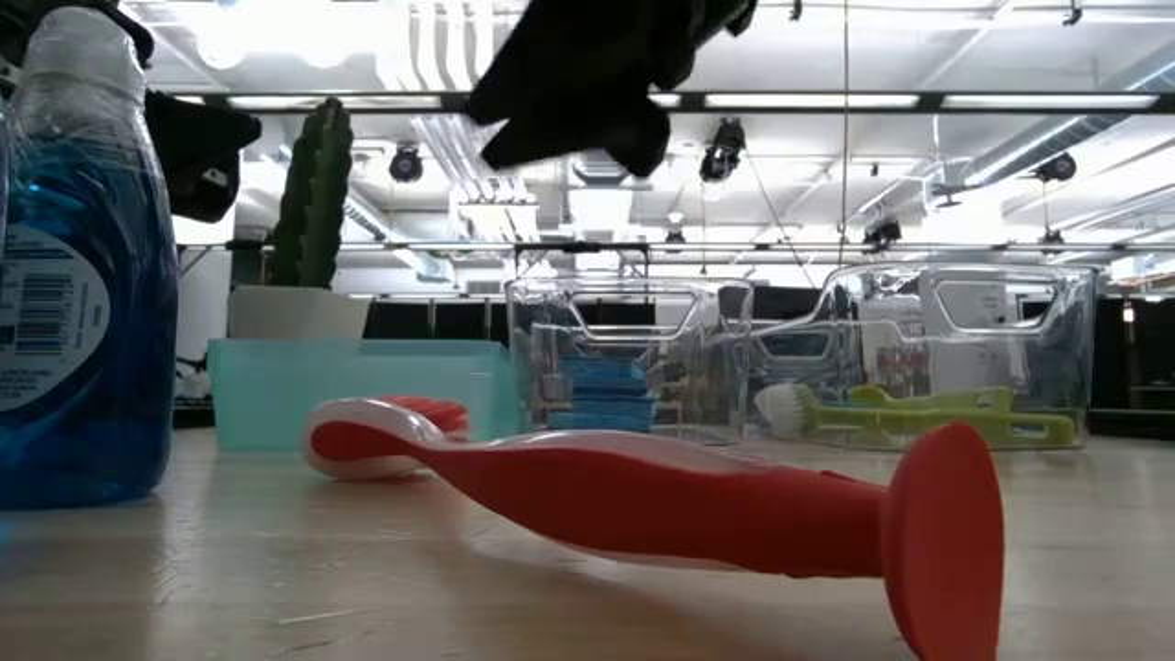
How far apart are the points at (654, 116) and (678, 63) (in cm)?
4.9
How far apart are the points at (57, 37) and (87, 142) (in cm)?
7.7
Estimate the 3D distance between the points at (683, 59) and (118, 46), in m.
0.354
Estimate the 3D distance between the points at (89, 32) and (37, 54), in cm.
2.9
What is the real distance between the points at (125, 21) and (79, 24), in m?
0.030
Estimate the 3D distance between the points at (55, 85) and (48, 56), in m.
0.019
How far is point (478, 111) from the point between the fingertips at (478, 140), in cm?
2.1
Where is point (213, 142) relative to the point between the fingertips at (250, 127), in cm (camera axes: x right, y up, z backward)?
-1.7, -1.1, 0.8
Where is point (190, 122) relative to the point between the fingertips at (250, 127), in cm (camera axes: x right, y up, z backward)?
-2.9, -0.1, 1.1
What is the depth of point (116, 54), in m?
0.372
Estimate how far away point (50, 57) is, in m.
0.342
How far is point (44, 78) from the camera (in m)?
0.336
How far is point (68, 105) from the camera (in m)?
0.323
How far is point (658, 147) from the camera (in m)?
0.325
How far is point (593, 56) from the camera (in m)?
0.229
